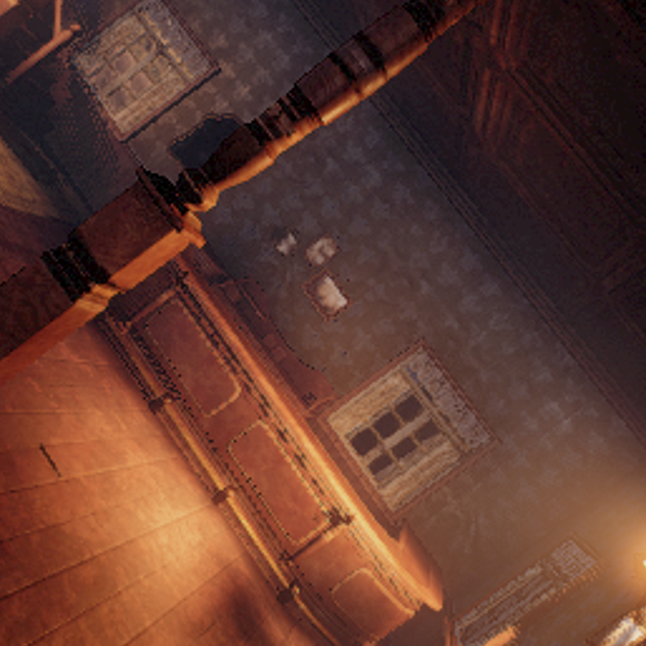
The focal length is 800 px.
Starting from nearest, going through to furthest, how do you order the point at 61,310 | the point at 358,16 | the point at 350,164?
1. the point at 61,310
2. the point at 358,16
3. the point at 350,164

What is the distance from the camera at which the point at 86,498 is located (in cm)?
499

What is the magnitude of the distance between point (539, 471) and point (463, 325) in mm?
1947

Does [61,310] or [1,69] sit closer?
[61,310]

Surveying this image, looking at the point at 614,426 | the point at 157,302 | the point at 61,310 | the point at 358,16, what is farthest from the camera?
the point at 614,426

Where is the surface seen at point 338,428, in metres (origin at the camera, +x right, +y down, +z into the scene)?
(0.19, 1.28, 9.88)

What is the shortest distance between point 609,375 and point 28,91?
8.05 metres

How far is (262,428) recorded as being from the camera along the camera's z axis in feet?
23.6

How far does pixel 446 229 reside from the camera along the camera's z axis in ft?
32.9

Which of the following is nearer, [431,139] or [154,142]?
[431,139]

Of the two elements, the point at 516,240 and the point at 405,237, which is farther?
the point at 405,237

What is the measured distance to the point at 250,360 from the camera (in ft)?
23.7

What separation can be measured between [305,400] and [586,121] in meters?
5.46

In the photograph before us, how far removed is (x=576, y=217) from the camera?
21.9ft

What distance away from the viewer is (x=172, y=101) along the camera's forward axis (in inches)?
417

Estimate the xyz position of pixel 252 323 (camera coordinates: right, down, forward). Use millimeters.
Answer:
(-878, -10, 10124)

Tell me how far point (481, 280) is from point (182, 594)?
5.89 metres

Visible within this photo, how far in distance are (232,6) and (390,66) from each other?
7871mm

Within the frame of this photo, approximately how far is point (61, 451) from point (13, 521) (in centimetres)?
98

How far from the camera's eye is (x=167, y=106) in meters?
10.6

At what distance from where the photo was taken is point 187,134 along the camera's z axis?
10.6 metres

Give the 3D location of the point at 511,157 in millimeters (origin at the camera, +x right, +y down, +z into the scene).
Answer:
(1697, -1496, 7179)

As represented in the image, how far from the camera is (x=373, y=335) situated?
394 inches
